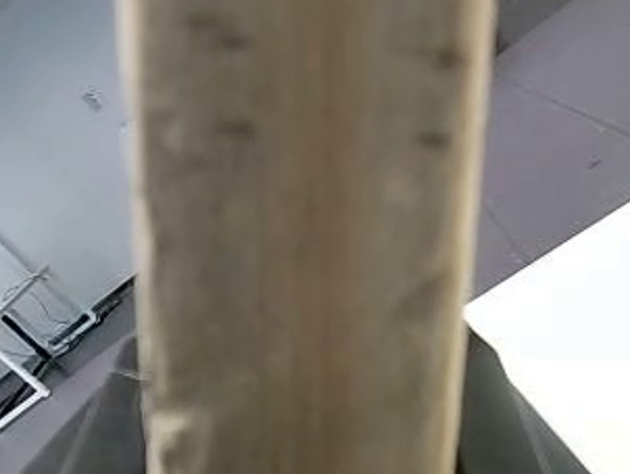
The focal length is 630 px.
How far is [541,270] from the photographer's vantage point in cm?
39.6

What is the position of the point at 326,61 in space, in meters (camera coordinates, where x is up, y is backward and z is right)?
(0.014, -0.050, 0.001)

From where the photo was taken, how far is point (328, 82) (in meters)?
0.05

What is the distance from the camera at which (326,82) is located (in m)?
0.05

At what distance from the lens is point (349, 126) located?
0.05 meters

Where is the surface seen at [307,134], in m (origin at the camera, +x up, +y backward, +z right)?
(0.008, -0.051, -0.001)

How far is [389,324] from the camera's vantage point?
2.16 inches

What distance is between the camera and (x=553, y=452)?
0.211 feet

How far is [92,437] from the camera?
6.4cm

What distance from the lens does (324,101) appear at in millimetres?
51

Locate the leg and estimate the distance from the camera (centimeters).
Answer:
[309, 259], 5.3 centimeters
